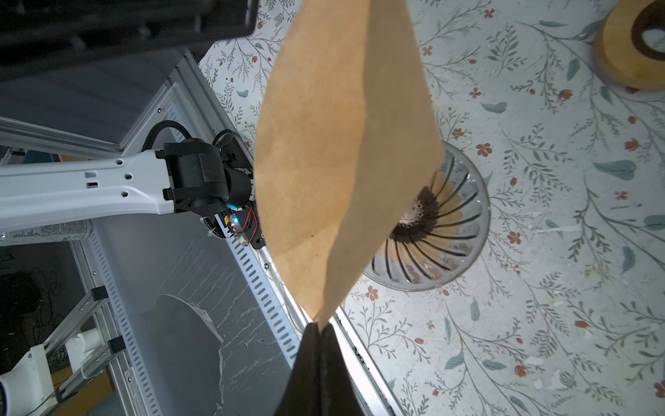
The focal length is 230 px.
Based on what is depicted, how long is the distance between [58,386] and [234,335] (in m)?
0.580

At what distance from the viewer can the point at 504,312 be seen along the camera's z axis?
27.8 cm

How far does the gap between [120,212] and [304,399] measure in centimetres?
30.3

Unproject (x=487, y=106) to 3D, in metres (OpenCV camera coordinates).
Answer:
(0.208, -0.111, 0.290)

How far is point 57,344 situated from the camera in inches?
24.16

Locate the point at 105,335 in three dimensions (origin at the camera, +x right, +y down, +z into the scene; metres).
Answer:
(-0.523, 0.301, 0.565)

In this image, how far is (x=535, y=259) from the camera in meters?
0.269

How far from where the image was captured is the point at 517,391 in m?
0.271

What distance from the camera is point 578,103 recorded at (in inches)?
10.17

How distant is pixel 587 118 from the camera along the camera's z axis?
0.255m

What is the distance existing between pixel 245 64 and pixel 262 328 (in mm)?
441

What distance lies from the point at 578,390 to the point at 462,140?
0.286 meters

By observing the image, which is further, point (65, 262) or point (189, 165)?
point (65, 262)

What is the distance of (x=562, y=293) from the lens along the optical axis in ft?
0.850

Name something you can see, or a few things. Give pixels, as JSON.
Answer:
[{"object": "brown paper coffee filter", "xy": [342, 144]}]

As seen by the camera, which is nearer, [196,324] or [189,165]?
[189,165]

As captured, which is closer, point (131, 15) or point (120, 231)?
point (131, 15)

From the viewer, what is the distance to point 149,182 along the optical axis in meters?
0.261
